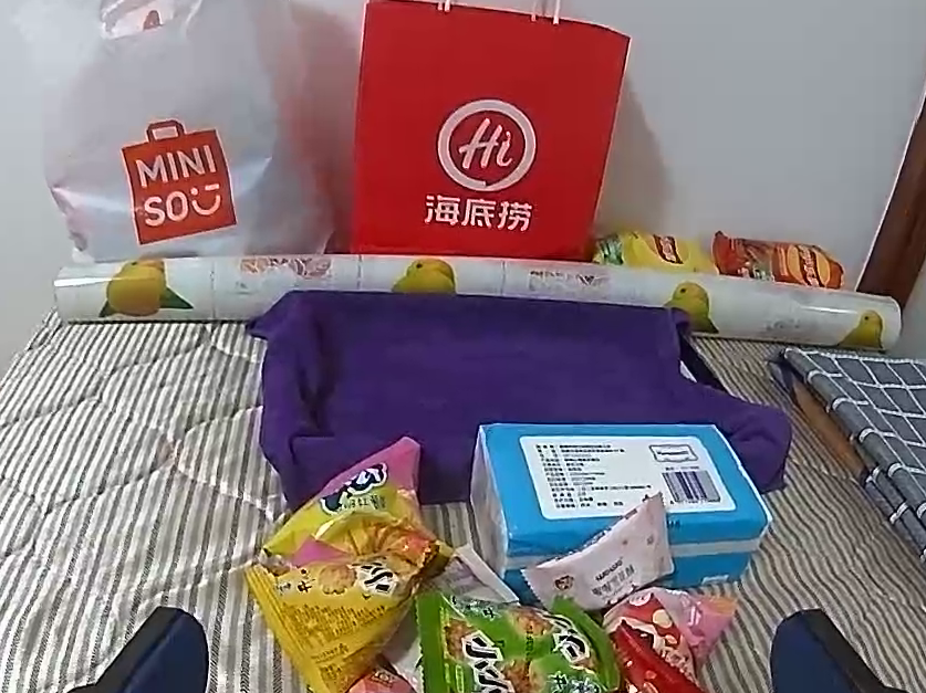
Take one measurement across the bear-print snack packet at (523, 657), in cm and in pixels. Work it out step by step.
Physical span ≈ 7.8 cm
Endpoints: (421, 666), (613, 651)
Span in the image = sqrt((613 - 421)^2 + (666 - 651)^2) = 193 px
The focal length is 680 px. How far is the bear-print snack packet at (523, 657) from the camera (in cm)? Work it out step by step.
Distance from the camera = focal length * physical span / span in the image = 680 * 7.8 / 193 = 27.5 cm
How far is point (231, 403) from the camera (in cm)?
46.3
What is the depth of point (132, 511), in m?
0.365
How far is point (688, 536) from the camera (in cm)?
35.1
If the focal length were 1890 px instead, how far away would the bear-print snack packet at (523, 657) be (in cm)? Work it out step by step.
Distance from the camera = focal length * physical span / span in the image = 1890 * 7.8 / 193 = 76.4 cm
